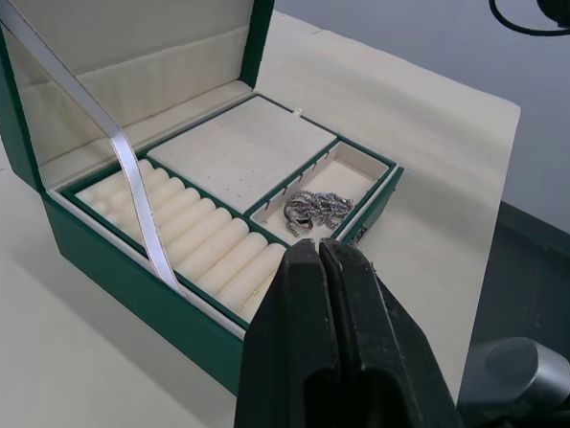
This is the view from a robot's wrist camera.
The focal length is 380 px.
Quick one: depth of the point at <102, 264>, in inches? Leave out the unit.
Answer: 8.8
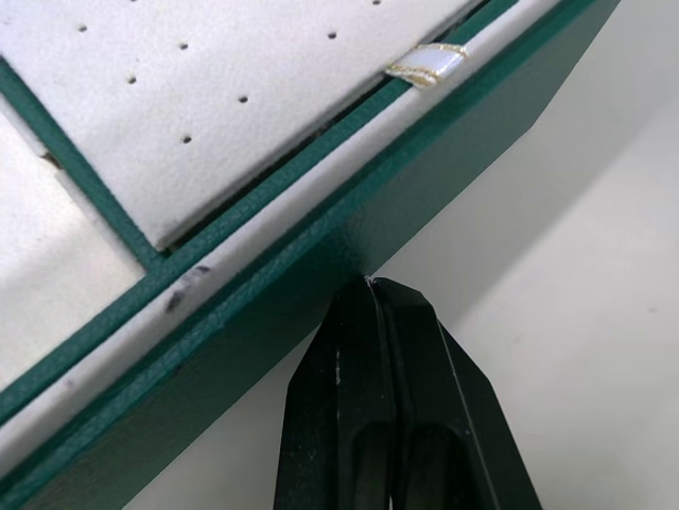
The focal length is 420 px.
Quick one: depth of the point at <71, 145>, in inches? Leave out the unit.
Answer: 2.7
